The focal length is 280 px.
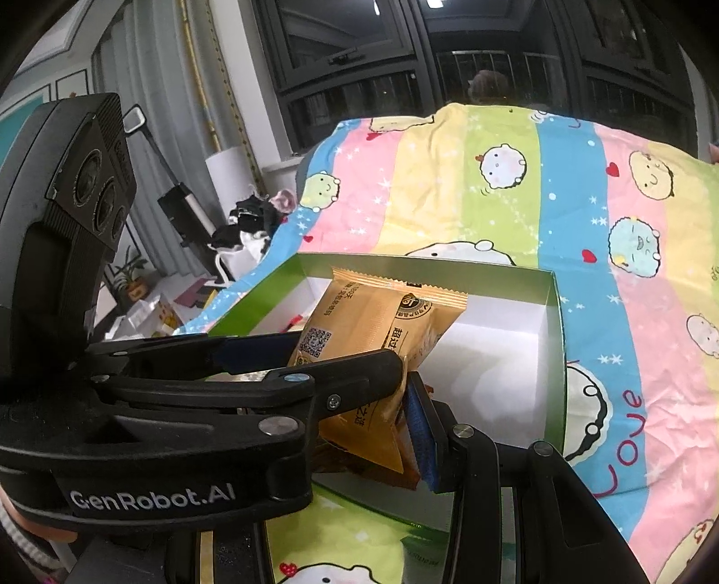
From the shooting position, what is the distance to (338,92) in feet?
3.04

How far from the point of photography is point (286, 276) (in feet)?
1.00

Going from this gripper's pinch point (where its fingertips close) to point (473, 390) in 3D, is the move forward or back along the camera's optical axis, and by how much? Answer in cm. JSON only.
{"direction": "forward", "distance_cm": 7.5}

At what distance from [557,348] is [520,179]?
0.32 meters

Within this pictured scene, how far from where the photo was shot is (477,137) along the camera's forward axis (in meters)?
0.36

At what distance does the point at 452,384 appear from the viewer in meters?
0.21

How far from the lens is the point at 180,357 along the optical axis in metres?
0.11

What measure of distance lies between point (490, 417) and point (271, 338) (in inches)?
6.55

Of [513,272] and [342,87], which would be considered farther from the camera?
[342,87]

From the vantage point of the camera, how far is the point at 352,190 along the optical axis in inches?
18.54

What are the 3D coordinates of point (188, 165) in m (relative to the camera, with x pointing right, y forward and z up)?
(-0.895, 1.133, 0.758)

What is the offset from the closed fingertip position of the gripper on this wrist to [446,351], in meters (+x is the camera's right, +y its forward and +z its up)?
(0.082, 0.115, -0.004)

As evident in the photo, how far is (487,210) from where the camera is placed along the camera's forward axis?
1.211 ft

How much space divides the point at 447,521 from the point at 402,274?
21.4 centimetres

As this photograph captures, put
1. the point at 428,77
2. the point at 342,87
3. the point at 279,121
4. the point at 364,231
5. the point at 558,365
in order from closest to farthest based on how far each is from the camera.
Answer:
the point at 558,365
the point at 364,231
the point at 428,77
the point at 342,87
the point at 279,121

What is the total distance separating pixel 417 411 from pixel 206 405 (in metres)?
0.07

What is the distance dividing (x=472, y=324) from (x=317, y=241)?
306mm

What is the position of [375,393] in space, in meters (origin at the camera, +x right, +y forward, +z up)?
(0.006, 0.095, -0.031)

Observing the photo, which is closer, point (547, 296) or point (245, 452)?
point (245, 452)

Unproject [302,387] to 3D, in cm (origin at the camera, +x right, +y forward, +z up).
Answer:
(-1.4, 6.9, -2.1)

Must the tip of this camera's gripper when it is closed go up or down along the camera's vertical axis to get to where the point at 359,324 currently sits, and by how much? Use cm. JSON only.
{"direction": "up", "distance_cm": 2.9}

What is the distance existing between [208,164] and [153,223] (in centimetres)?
116.7

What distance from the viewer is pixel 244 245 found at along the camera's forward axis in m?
0.56

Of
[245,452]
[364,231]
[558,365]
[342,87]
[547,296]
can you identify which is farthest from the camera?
[342,87]

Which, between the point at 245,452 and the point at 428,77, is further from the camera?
the point at 428,77

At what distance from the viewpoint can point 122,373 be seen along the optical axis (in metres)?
0.07

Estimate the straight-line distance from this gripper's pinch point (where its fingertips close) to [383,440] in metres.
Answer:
0.03
